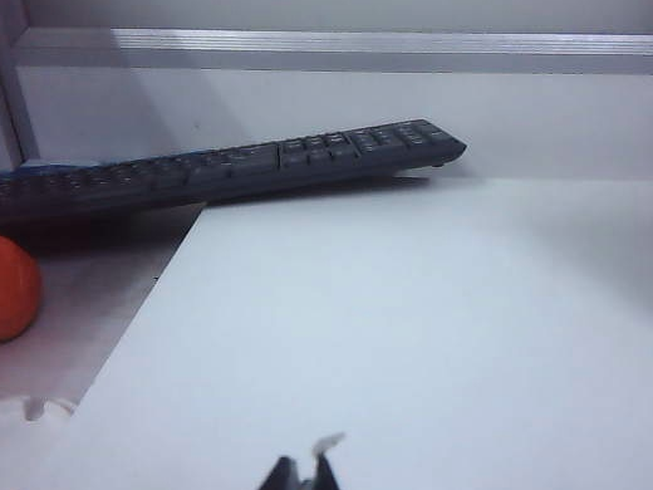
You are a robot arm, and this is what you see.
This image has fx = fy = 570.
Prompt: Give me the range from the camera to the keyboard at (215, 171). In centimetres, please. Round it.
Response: Approx. 46 cm.

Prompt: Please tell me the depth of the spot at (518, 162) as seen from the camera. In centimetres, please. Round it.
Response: Approx. 57 cm.

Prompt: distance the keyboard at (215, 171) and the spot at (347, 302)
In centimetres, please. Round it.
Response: Approx. 19 cm.

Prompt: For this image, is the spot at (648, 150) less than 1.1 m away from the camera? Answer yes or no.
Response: Yes.

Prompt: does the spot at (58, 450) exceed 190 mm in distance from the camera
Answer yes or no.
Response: Yes.

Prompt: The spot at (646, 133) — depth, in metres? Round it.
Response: Approx. 0.54 m.

